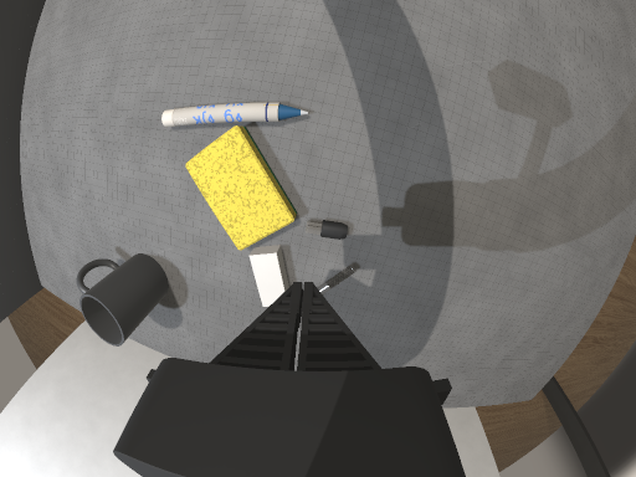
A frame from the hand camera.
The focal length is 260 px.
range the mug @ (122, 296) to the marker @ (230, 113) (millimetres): 219
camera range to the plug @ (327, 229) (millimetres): 249
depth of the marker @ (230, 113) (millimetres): 209
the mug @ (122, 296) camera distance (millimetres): 222
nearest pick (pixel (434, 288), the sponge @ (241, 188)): sponge @ (241, 188)
